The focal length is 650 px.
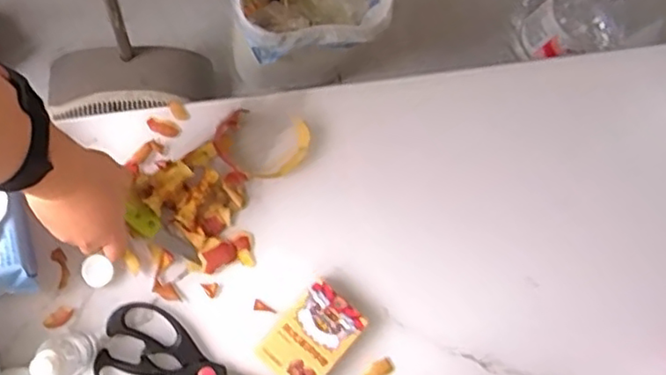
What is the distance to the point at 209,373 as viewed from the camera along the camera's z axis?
613mm

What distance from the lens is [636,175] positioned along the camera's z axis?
755 millimetres

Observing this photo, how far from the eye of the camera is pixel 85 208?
52.3cm

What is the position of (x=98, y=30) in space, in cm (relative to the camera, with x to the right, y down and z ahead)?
(-43.2, -28.8, 111.7)

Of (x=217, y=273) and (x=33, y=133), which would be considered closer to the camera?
(x=33, y=133)

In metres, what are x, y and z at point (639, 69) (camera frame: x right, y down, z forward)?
(0.315, -0.128, 0.765)

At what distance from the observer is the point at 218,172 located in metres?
0.655

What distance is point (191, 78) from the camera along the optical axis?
38.28 inches

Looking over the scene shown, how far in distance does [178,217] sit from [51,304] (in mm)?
150

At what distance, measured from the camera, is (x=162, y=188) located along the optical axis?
61.4 cm

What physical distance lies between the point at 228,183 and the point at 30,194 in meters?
0.207

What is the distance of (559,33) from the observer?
3.288 feet

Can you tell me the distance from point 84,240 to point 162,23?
0.615 meters

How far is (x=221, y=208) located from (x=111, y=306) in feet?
0.479

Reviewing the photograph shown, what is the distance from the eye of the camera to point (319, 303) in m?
0.637

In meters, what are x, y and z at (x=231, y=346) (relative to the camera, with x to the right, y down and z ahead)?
(-0.102, 0.154, 0.626)

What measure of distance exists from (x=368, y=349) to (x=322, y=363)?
0.056m

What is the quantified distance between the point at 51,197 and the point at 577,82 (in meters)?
0.560

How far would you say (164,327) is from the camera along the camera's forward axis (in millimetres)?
616
